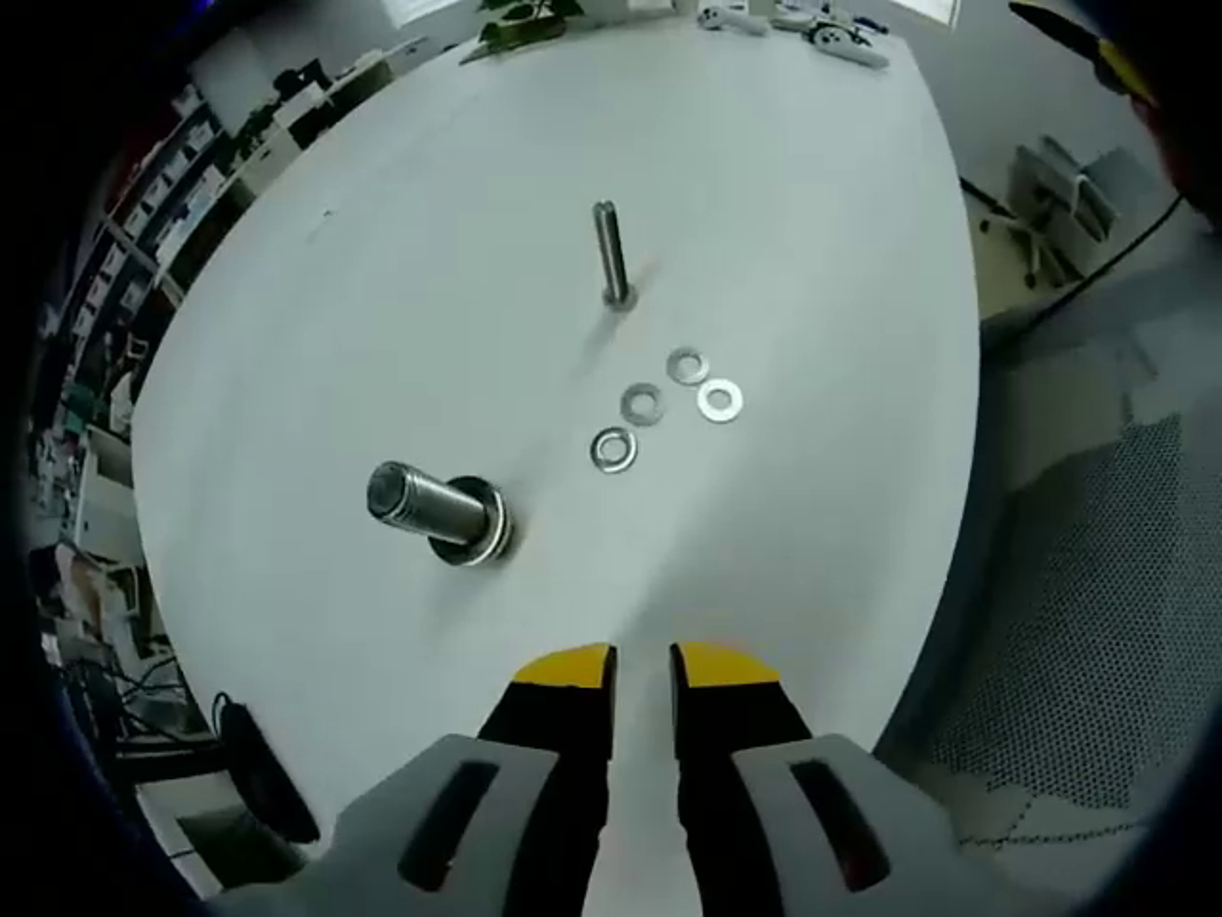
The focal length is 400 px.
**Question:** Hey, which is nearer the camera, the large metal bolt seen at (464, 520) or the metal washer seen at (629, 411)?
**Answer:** large metal bolt

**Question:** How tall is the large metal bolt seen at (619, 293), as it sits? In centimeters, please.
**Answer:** 6.1

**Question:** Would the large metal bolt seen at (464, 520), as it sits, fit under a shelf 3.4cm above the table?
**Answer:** No.

